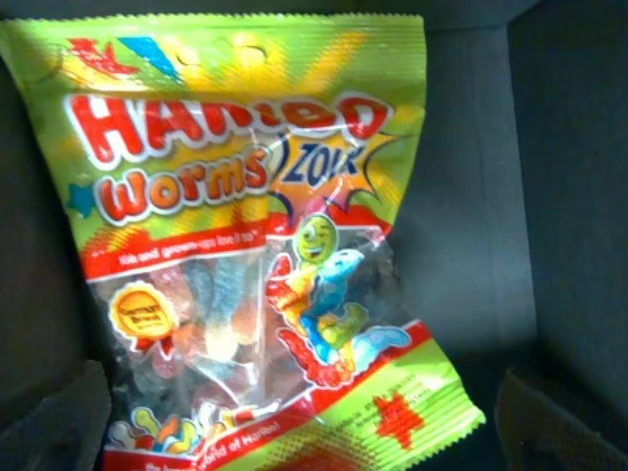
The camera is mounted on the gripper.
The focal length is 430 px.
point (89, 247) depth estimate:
15.0 centimeters
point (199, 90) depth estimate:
14.7 centimeters
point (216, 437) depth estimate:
14.5 centimeters
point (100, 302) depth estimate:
15.4 centimeters
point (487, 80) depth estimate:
18.3 centimeters
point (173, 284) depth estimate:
14.8 centimeters
